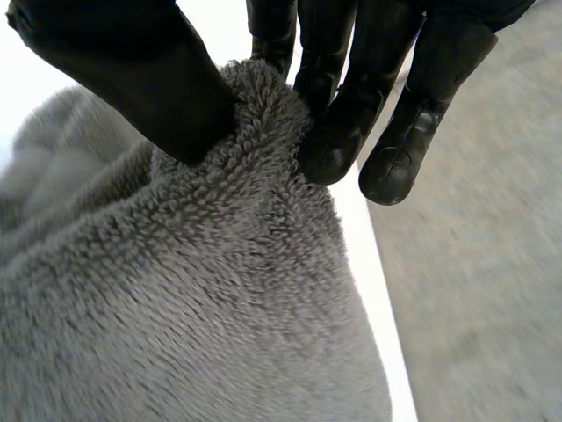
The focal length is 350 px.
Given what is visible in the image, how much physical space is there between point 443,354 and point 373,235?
0.247 metres

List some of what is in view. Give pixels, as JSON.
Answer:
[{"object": "fluffy towel", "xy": [194, 291]}]

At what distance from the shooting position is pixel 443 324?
1.880 feet

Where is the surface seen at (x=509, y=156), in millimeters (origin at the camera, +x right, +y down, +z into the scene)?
(414, -93, 612)

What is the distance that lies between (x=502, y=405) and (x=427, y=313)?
159mm

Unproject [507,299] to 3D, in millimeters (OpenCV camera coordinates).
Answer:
(357, 142, 532)

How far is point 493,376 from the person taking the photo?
1.657 feet

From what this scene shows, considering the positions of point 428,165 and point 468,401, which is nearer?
point 468,401

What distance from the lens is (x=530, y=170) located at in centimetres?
58.2

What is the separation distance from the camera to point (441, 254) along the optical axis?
2.028 feet

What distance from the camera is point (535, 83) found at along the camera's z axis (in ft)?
2.083

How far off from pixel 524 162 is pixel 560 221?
0.393 ft

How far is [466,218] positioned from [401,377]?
0.296 m

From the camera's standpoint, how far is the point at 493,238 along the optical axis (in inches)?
22.72

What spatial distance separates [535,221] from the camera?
1.805 ft

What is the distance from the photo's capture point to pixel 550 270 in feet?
1.686

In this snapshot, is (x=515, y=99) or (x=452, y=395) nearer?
(x=452, y=395)
